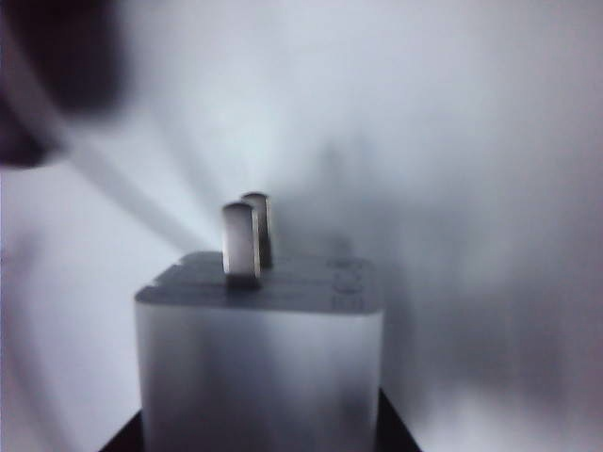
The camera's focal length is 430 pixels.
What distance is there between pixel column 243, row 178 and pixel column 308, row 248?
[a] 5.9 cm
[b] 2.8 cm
[b] 2.8 cm
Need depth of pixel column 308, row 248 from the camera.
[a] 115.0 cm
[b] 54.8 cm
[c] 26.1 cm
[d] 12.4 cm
[d] 12.4 cm
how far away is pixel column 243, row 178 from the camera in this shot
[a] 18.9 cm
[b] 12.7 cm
[b] 12.7 cm
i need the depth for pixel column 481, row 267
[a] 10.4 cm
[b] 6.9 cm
[a] 10.4 cm
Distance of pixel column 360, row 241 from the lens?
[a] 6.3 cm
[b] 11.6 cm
[b] 11.6 cm
